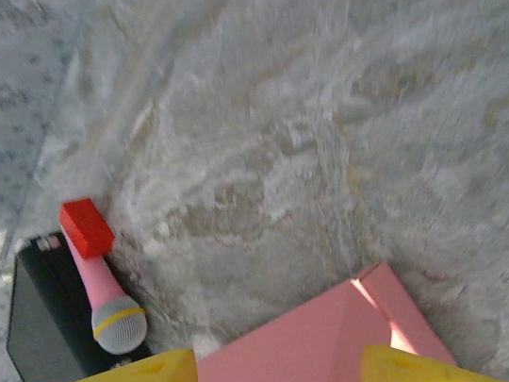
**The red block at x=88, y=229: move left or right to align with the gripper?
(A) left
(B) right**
B

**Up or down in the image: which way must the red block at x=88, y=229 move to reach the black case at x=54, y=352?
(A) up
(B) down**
B

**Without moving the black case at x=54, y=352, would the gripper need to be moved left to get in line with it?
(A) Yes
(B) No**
A

